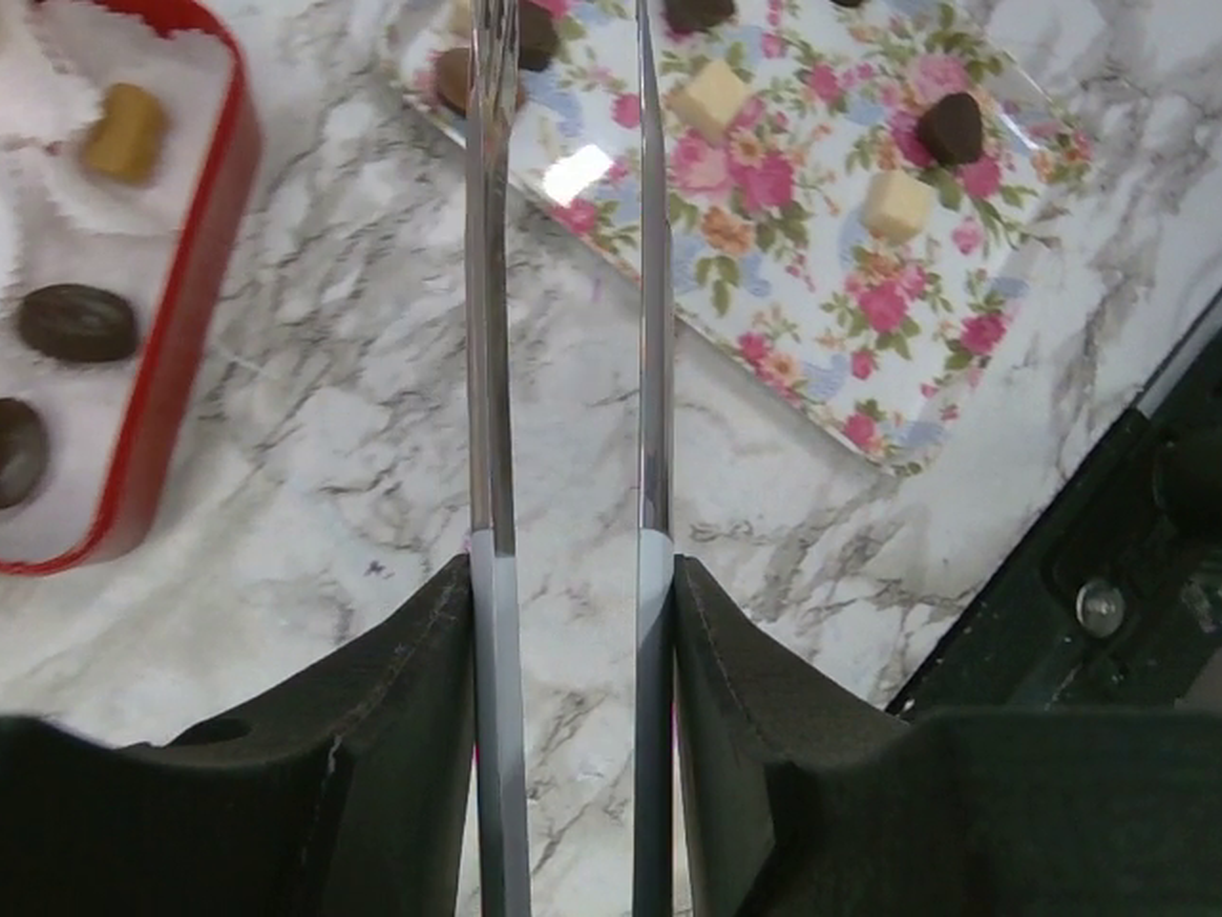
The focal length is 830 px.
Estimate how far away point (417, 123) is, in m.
0.330
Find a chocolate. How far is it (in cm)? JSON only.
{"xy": [4, 444], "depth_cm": 26.5}
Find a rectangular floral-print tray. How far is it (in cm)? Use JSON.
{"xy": [860, 319], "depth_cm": 38.5}
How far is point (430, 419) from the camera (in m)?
0.328
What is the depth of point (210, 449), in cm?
30.4
